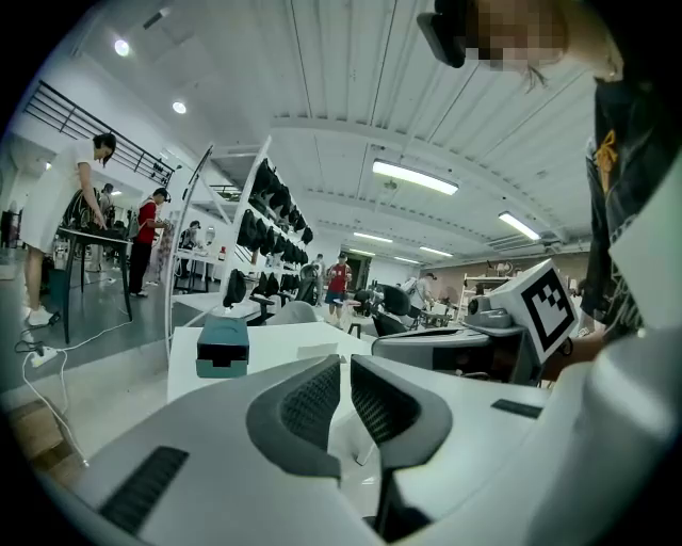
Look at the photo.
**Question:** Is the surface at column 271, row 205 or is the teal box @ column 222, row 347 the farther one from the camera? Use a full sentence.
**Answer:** Of the surface at column 271, row 205 and the teal box @ column 222, row 347, the one sitting further away is the surface at column 271, row 205.

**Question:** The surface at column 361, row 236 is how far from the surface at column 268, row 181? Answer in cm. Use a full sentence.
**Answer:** The actual distance between the surface at column 268, row 181 and the surface at column 361, row 236 is close to 362 centimeters.

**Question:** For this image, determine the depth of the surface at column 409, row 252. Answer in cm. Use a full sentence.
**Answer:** The distance from the camera to the surface at column 409, row 252 is 448 centimeters.

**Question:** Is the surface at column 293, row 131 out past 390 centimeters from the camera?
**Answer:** no

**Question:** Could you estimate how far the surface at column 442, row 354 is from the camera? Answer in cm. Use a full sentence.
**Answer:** From the lens, the surface at column 442, row 354 is about 12 centimeters away.

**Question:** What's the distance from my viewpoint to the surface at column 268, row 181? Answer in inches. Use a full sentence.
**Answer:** The surface at column 268, row 181 has a depth from the camera of 41 inches.

